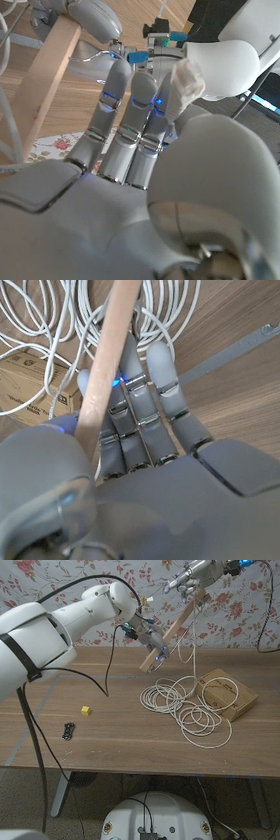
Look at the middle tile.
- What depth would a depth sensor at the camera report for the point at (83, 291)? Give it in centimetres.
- approximately 25.3 centimetres
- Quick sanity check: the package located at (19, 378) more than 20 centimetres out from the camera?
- yes
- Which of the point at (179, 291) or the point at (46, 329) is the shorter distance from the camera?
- the point at (179, 291)
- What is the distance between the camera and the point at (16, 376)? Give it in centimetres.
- approximately 30.3 centimetres
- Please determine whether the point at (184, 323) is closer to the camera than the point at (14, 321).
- yes
